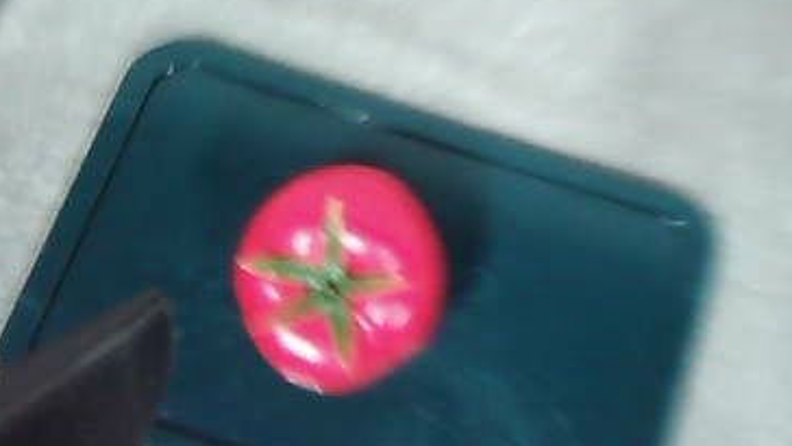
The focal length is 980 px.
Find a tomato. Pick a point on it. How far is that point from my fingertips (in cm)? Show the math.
Where the fingertips would meet: pixel (541, 322), depth ~ 12.3 cm
Tomato: pixel (338, 257), depth ~ 34.3 cm
Ahead = object depth - fingertip depth = 34.3 - 12.3 = 22.0 cm
Right of the fingertips ~ -6.9 cm
Down from the fingertips ~ 3.0 cm
Total distance = sqrt(ahead**2 + right**2 + down**2) = sqrt(22.0**2 + (-6.9)**2 + 3.0**2) = 23.3 cm
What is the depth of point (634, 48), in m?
0.447
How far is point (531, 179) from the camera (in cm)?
42.1
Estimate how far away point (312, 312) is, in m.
0.340
